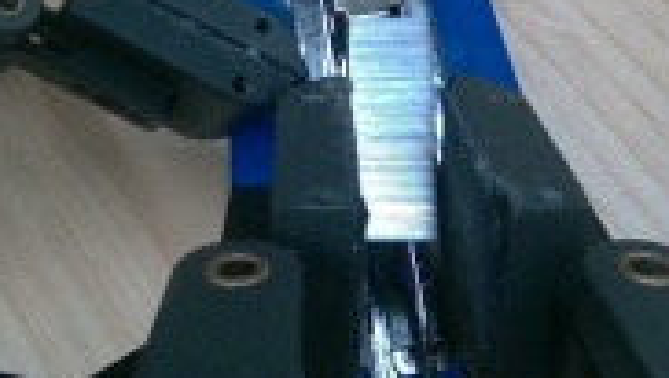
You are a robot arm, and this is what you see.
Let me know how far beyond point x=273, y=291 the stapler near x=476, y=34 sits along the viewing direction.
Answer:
0.086 meters
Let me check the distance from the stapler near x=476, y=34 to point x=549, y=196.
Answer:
0.085 meters
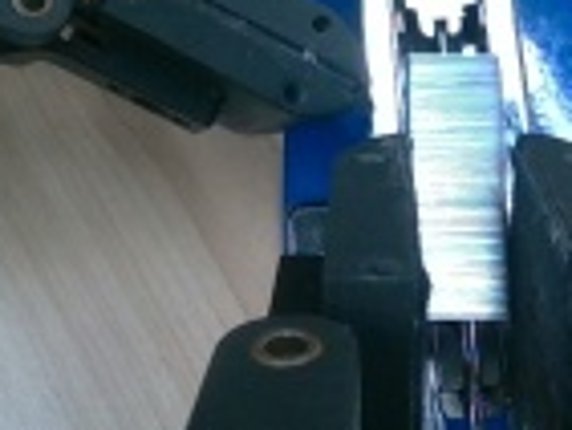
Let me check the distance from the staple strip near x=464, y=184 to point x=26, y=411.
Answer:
0.097 meters
